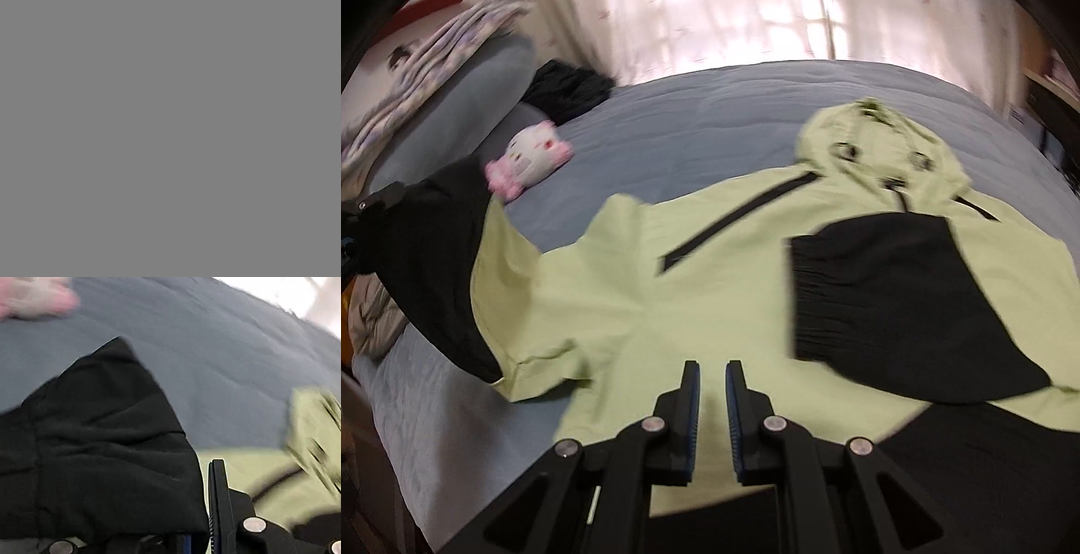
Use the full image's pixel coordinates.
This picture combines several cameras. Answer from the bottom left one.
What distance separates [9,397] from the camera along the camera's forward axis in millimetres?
341

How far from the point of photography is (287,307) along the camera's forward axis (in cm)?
119.3

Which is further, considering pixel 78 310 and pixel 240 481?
pixel 78 310

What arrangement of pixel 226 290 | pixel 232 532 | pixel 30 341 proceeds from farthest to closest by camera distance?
pixel 226 290 > pixel 30 341 > pixel 232 532

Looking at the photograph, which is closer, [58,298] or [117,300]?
[58,298]

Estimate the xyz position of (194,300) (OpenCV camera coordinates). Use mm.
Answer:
(67, -339, 786)

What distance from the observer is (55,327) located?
47.4cm

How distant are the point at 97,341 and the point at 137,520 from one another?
0.462 metres

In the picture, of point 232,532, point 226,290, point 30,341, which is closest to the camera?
point 232,532

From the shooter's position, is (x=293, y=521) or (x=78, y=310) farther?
(x=78, y=310)

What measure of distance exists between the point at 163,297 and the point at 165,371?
12.67 inches

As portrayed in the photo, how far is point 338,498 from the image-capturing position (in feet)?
1.346

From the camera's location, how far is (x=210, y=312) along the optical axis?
76.3 centimetres

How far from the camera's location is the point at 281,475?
0.414m

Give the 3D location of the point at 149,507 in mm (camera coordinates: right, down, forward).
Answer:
(-6, 27, 80)

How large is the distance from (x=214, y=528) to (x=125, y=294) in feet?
2.208

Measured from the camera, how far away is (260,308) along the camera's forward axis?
0.981 meters

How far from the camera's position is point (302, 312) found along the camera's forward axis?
1194 mm

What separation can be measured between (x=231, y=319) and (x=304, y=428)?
1.389ft

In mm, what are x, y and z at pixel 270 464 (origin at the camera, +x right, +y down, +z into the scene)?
(158, 80, 428)

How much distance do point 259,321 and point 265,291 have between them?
0.408m

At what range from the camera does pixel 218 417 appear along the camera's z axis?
0.474 meters
